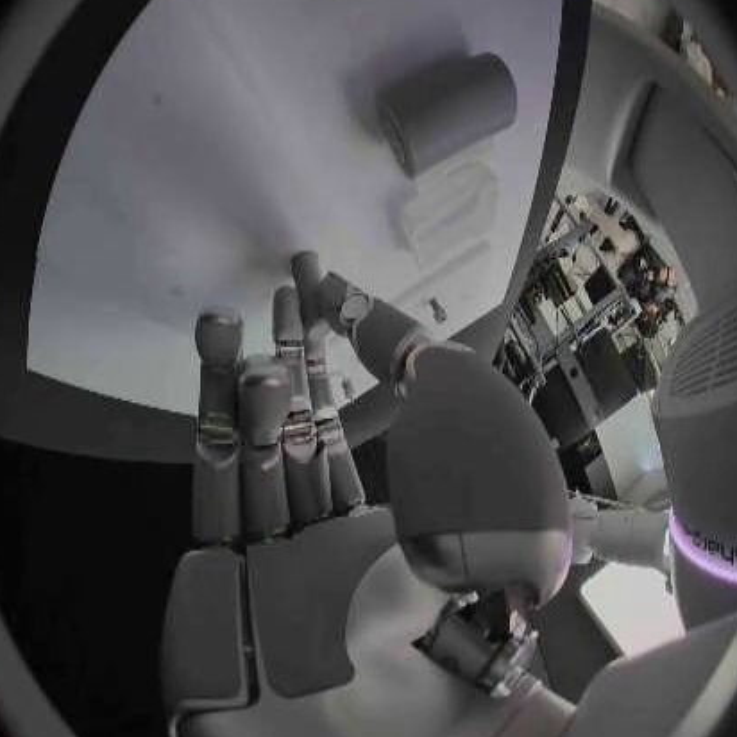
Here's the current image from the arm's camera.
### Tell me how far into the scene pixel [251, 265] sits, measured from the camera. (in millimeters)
Roughly 132 mm from the viewpoint.

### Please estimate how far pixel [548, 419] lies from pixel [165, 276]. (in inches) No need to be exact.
Approximately 56 in.

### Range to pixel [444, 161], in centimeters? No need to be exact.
Approximately 12 cm.

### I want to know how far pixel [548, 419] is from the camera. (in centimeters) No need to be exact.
Estimated at 104 cm.

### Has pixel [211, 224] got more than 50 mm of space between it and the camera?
Yes

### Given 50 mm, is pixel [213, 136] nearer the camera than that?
No

